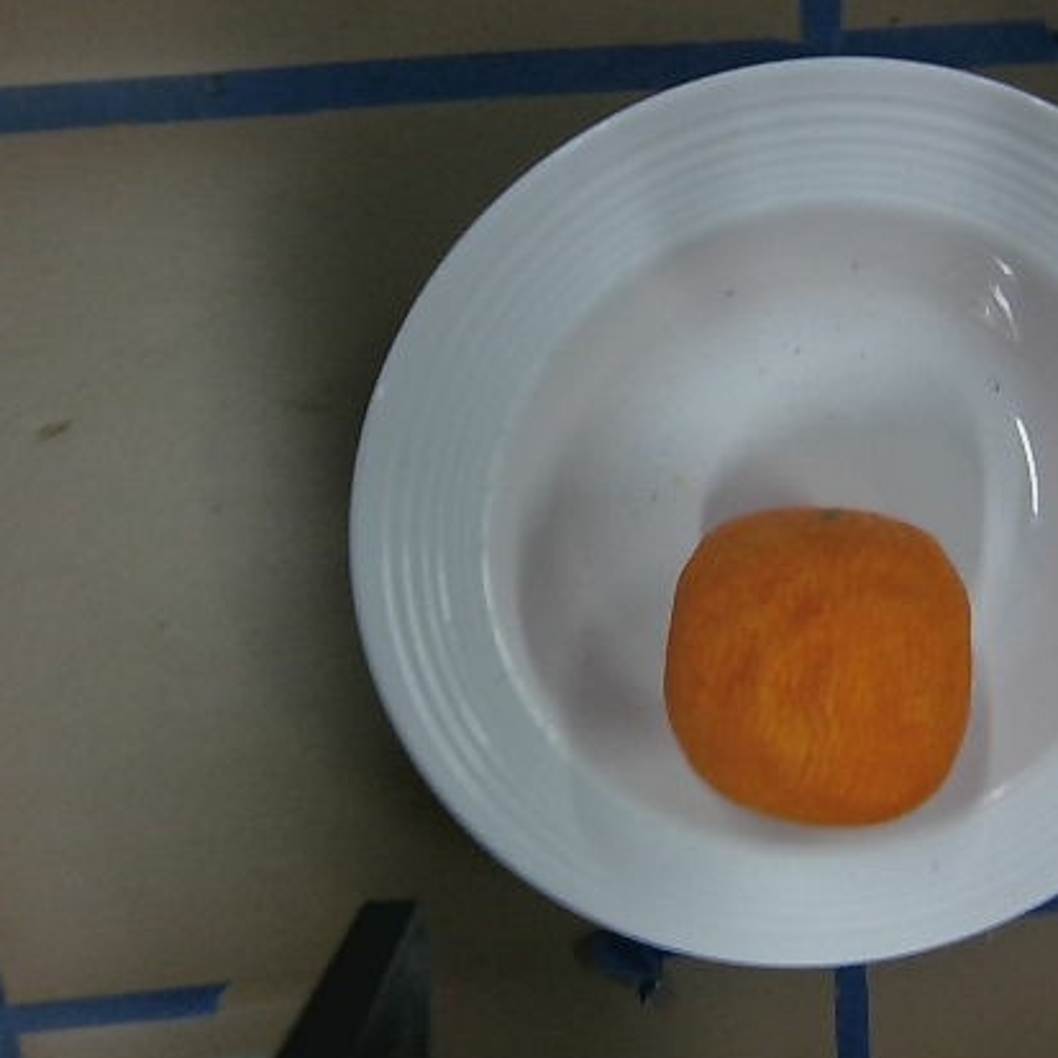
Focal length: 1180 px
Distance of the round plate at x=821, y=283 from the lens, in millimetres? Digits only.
298
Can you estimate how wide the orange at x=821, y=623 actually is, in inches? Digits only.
2.8
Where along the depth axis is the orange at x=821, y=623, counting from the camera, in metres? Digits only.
0.266
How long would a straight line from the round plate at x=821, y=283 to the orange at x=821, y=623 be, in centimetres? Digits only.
8.9
